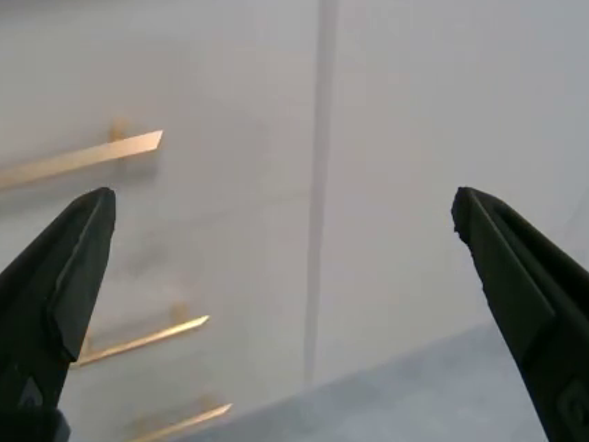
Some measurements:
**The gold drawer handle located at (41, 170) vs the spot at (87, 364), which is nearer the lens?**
gold drawer handle located at (41, 170)

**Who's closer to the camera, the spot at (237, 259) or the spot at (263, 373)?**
spot at (237, 259)

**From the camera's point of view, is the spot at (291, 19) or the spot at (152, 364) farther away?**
spot at (152, 364)

